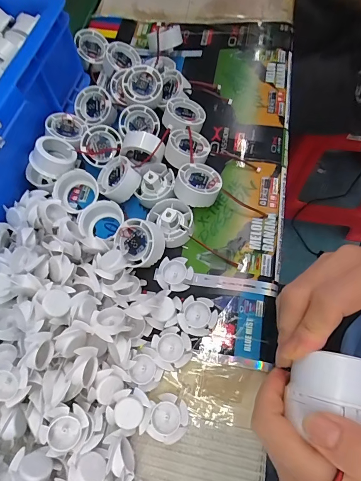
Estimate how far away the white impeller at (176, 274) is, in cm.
36.3
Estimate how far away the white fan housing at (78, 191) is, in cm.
40.2
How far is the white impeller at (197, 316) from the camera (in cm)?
33.9
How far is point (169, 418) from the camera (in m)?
0.298
